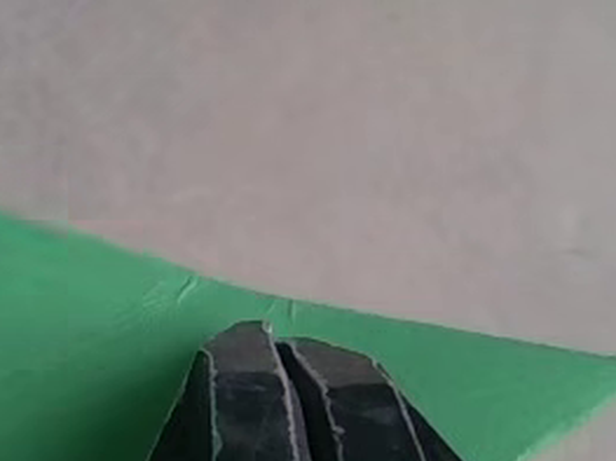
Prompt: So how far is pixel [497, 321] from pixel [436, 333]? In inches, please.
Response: 0.3 inches.

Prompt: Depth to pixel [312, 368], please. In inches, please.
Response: 3.3 inches.

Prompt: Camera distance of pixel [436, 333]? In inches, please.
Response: 4.5 inches.

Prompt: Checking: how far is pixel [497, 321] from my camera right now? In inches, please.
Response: 4.5 inches.

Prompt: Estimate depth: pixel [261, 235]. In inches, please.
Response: 4.8 inches.

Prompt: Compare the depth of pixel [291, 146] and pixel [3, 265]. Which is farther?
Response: Pixel [291, 146].

